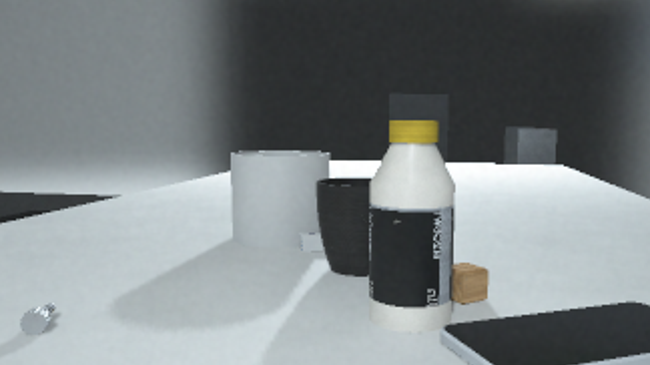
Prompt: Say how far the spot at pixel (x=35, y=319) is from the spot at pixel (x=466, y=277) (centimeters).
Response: 26.5 cm

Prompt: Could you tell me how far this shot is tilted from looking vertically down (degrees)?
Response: 84 degrees

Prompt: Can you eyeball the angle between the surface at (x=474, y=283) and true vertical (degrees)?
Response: 1 degree

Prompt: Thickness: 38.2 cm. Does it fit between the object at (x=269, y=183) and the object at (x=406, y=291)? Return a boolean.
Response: false

